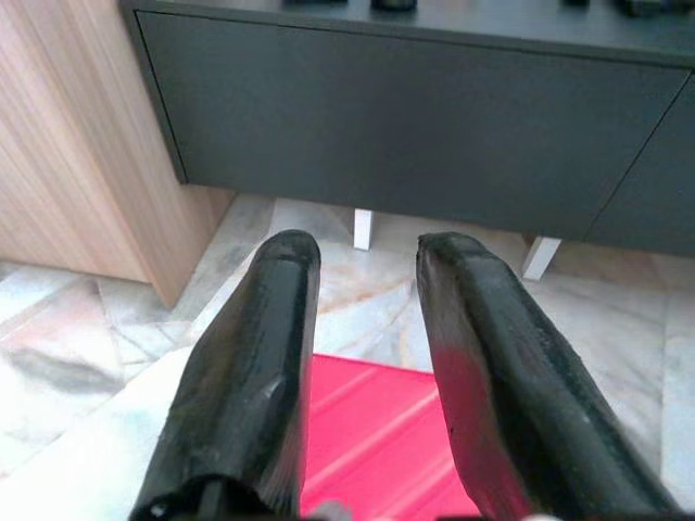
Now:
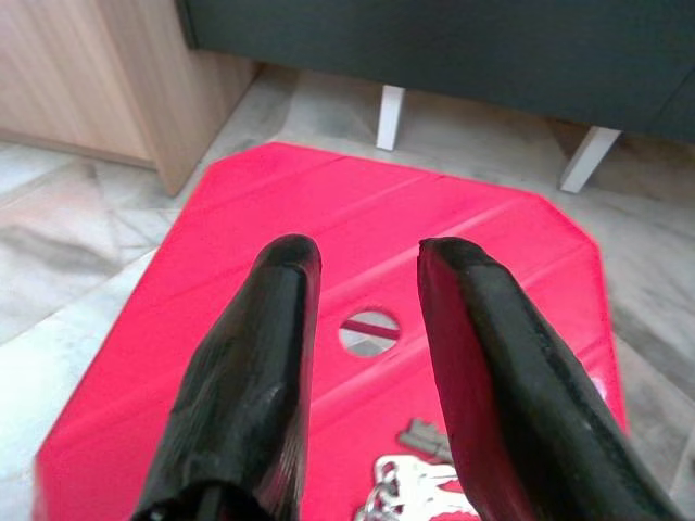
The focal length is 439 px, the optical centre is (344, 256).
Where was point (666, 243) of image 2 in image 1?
[621, 324]
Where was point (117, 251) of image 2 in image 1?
[120, 368]
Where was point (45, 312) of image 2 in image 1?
[53, 434]
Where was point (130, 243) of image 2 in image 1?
[132, 359]
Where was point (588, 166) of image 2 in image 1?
[543, 259]
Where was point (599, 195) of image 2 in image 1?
[558, 281]
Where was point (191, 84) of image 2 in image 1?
[184, 210]
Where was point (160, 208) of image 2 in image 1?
[158, 322]
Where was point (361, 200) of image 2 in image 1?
[321, 400]
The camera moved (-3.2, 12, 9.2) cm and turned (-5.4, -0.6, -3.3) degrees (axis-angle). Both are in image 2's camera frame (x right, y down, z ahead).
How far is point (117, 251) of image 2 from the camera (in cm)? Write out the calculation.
Same point in image 1: (120, 368)
Lens distortion: small
With the camera's turn undone = (120, 368) rotated by (5.4, 0.6, 3.3) degrees = (125, 312)
Parallax in y = 312 - 251 = 61 px
Pixels from centre = 312 - 256 = 56 px
Depth = (focal length × move down - pixels from centre × move ahead) / parallax = (439 × 12 - 56 × 9.2) / 61 = (5268 - 515.2) / 61 = 4752.8 / 61 = 77.9 cm
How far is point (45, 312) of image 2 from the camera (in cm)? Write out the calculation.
Same point in image 1: (53, 434)
Lens distortion: small
With the camera's turn undone = (53, 434) rotated by (5.4, 0.6, 3.3) degrees = (60, 370)
Parallax in y = 370 - 312 = 58 px
Pixels from centre = 370 - 256 = 114 px
Depth = (focal length × move down - pixels from centre × move ahead) / parallax = (439 × 12 - 114 × 9.2) / 58 = (5268 - 1048.8) / 58 = 4219.2 / 58 = 72.7 cm
